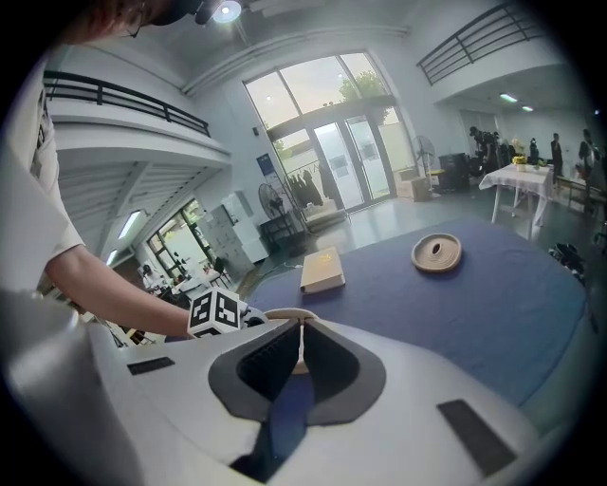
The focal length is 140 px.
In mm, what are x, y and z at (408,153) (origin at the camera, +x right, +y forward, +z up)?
(2965, 3089, 2624)

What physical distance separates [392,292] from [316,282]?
0.256 m

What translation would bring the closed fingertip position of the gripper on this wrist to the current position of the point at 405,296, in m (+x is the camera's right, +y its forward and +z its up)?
(0.303, 0.245, -0.093)

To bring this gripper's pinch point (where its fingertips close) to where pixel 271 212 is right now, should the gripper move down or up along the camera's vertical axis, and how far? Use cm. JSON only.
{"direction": "up", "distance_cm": 85.8}

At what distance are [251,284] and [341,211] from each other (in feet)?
9.029

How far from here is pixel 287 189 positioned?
10.301ft

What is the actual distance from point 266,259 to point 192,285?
10.726 ft

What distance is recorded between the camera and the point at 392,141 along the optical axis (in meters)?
3.007

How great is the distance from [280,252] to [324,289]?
9.344 feet

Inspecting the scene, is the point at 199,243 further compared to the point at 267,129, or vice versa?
the point at 199,243

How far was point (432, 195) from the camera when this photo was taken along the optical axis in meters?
2.698

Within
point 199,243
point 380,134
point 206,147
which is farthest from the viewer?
point 199,243

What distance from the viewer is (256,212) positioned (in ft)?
11.336

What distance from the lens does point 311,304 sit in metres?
0.487

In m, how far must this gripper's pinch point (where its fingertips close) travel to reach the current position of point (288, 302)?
0.469

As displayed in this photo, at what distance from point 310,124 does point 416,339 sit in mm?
4150

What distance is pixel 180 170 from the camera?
2.258m

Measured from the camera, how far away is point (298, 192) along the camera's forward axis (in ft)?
10.220

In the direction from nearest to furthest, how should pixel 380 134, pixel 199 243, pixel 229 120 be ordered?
pixel 229 120
pixel 380 134
pixel 199 243

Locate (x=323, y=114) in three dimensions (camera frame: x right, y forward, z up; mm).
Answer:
(509, 2791, 3264)

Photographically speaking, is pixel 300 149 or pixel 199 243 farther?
pixel 199 243

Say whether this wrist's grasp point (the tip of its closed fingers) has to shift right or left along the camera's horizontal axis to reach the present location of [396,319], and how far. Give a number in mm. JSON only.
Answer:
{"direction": "right", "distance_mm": 249}

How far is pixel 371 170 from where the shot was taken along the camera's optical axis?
335.7 cm

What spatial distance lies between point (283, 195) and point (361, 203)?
2.136m

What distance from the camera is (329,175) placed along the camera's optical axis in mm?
3299

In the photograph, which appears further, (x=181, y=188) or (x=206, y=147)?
(x=181, y=188)

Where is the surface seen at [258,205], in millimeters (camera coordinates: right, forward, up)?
(-1113, 3392, 1007)
